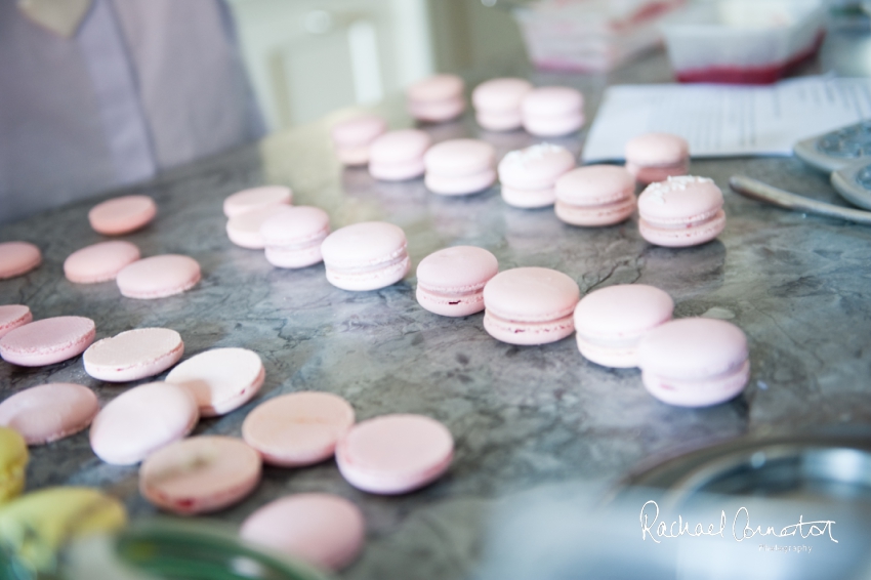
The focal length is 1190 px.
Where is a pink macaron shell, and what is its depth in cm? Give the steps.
Pixel: (309, 529)
Edges: (243, 522), (365, 536)
Apparent size = sqrt((365 - 243)^2 + (536 - 522)^2) = 123 px
Real size ≈ 4.4 cm
Distance from the camera = focal length * real size / apparent size = 1190 * 4.4 / 123 = 42.6 cm
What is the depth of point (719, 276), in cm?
57.6
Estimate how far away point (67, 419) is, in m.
0.50
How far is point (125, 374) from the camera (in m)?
0.54
